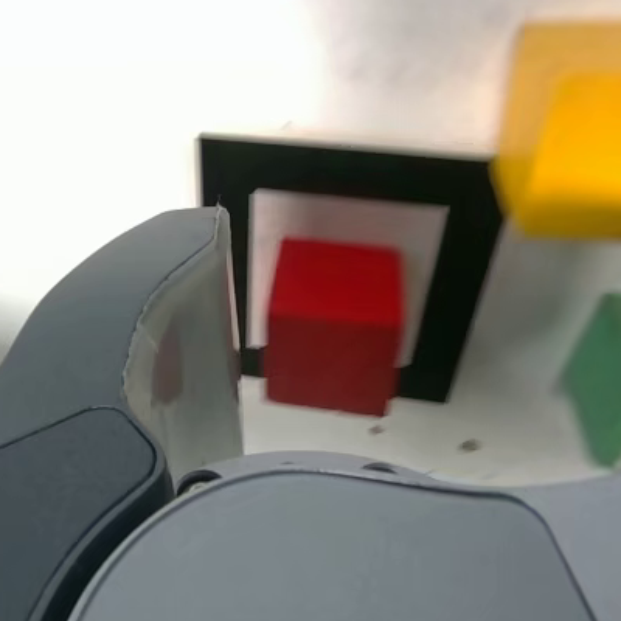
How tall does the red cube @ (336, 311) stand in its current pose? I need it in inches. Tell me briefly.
I'd say 1.6 in.
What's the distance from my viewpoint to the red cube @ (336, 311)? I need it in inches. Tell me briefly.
Somewhere near 6.9 in.
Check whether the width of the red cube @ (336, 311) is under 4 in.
Yes.
